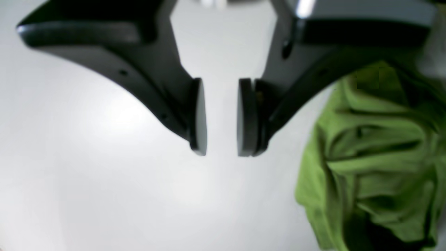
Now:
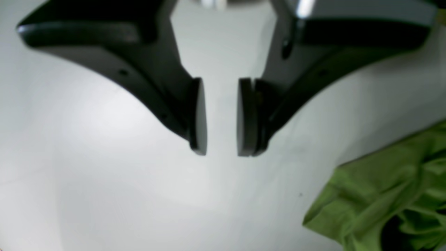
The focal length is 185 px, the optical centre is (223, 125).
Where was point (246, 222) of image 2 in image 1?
[249, 224]
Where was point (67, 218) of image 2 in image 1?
[70, 219]
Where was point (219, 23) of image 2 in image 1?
[219, 23]
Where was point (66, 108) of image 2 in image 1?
[68, 110]
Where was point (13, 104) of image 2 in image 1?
[16, 107]
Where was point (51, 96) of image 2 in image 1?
[53, 98]
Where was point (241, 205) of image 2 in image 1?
[243, 207]
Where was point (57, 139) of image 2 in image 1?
[60, 141]
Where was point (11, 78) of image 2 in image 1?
[14, 81]
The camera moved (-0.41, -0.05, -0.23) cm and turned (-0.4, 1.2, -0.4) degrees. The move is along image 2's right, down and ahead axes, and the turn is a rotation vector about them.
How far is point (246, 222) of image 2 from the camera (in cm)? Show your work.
Match in image 1: (249, 224)
Lens distortion: small
Without the rotation = (249, 224) rotated by (0.4, -1.2, 0.4) degrees = (244, 222)
Shift in x = 244 − 246 = -2 px, too small to triangulate
Depth by eye ≈ 30.9 cm
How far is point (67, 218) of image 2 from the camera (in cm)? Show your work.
Match in image 1: (70, 219)
Lens distortion: small
Without the rotation = (70, 219) rotated by (0.4, -1.2, 0.4) degrees = (63, 218)
Shift in x = 63 − 67 = -4 px, too small to triangulate
Depth by eye ≈ 36.2 cm
